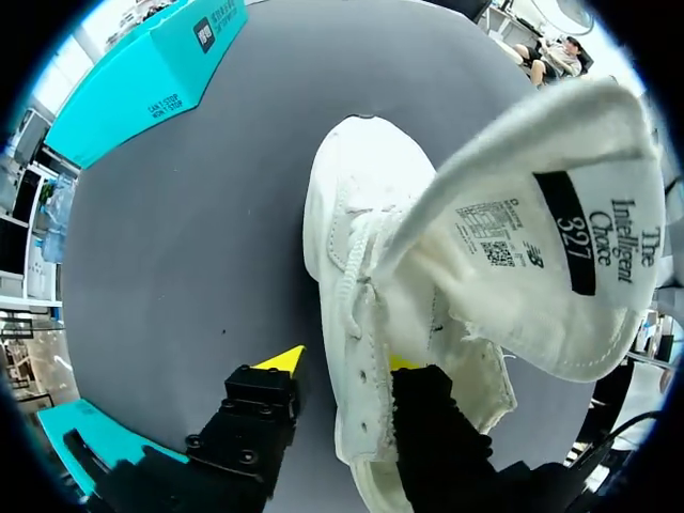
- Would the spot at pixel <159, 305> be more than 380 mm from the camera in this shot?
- No
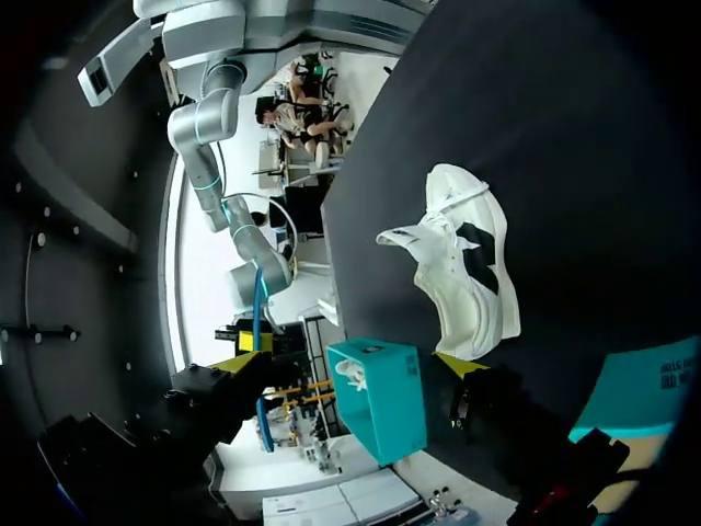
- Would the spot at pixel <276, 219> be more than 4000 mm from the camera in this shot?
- No
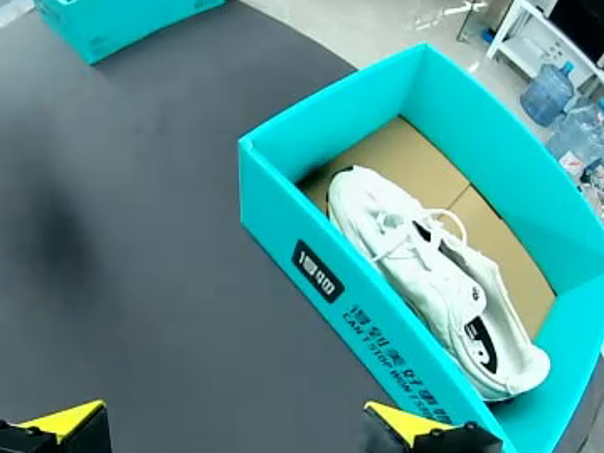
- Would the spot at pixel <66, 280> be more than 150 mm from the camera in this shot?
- Yes
